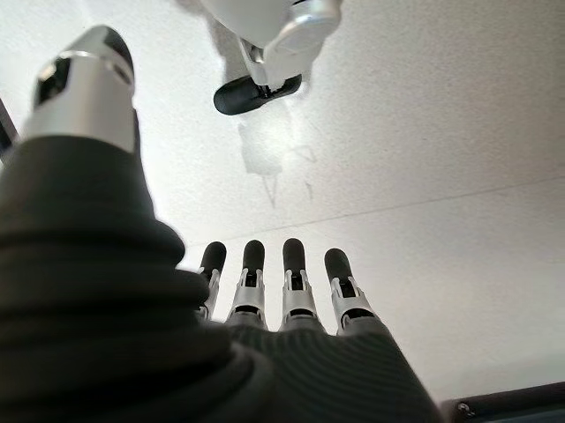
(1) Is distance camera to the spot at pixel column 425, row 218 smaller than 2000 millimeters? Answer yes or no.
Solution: Yes
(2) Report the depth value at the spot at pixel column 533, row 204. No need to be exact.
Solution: 750 millimeters
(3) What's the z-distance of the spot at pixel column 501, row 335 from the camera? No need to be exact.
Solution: 907 millimeters
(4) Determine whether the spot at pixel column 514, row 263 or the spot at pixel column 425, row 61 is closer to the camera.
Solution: The spot at pixel column 425, row 61
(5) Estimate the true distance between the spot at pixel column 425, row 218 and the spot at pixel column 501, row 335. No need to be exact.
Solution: 539 millimeters
